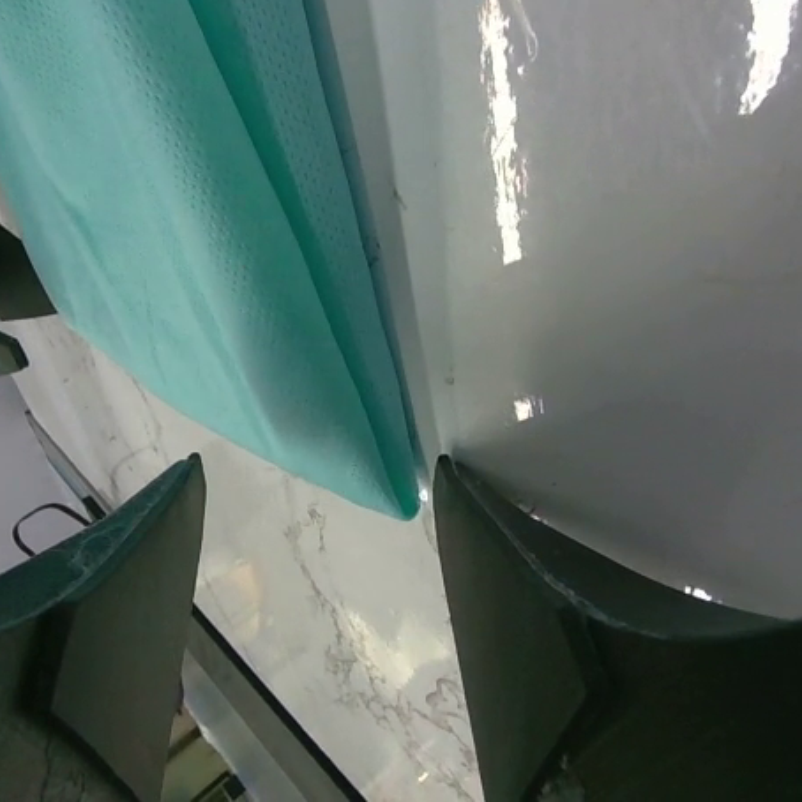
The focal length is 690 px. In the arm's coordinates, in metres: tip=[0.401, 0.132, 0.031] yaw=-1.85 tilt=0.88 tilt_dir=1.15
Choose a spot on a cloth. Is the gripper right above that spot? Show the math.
Cloth: pixel (143, 90)
Spot straight below the gripper: (327, 469)
Error right in the picture ≈ -0.032 m
Error up in the picture ≈ 0.075 m
Picture right, in the arm's axes = (cos(yaw), sin(yaw)) = (cos(-1.85), sin(-1.85)) = (-0.276, -0.961)
Picture up, in the arm's axes = (-sin(yaw), cos(yaw)) = (0.961, -0.276)
Move = error right × picture right + error up × picture up = -0.032 × (-0.276, -0.961) + 0.075 × (0.961, -0.276) = (0.081, 0.010) m
Goal = tip + move = (0.401, 0.132) + (0.081, 0.010) = (0.482, 0.142) m
Distance to move = √(0.081² + 0.010²) = 0.082 m
Lined up (within 0.02 m)? 0.082 ≥ 0.02, so no
